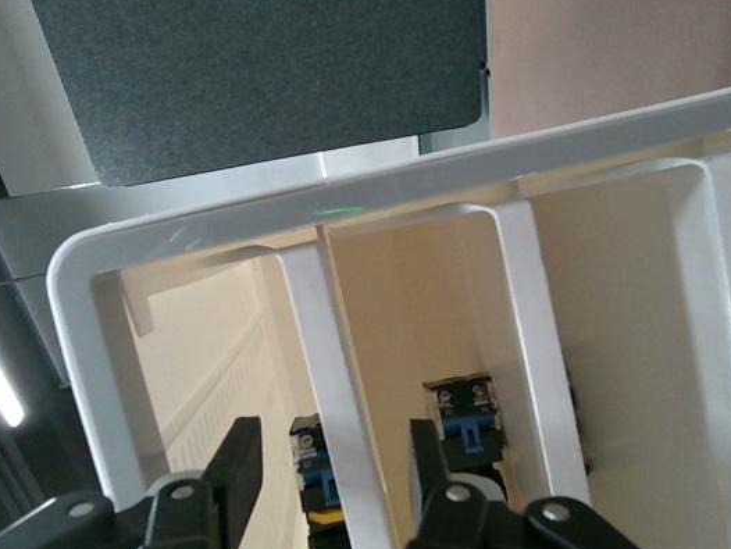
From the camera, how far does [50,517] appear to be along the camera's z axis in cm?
10.6

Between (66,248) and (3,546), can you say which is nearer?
(3,546)

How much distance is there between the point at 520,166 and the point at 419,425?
0.081 meters

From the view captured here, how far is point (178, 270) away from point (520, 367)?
11.9 centimetres

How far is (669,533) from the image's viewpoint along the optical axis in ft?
0.823

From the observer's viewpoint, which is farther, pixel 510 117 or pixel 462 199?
pixel 510 117

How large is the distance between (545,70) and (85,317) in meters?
0.441

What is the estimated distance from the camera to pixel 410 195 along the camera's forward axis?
15.6 cm

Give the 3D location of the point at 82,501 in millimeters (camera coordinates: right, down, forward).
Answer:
(-58, 46, 110)

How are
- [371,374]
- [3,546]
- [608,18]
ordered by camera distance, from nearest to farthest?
[3,546]
[371,374]
[608,18]

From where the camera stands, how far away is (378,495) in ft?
0.545

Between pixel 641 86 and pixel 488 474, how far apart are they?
0.859 ft

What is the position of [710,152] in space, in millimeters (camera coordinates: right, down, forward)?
(112, -40, 172)

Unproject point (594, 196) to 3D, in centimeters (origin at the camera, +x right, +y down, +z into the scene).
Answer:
(10.6, -3.6, 24.7)

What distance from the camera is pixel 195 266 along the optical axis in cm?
17.6

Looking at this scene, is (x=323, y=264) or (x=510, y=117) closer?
(x=323, y=264)

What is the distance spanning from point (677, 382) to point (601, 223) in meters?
0.077

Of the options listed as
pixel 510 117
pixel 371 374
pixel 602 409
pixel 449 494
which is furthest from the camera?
pixel 510 117

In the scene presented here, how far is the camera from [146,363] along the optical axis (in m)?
0.176

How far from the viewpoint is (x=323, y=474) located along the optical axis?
22.4 cm

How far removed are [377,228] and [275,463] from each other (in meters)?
0.226

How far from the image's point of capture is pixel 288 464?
35.7 cm

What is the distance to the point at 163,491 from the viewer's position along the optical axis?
11.8 centimetres
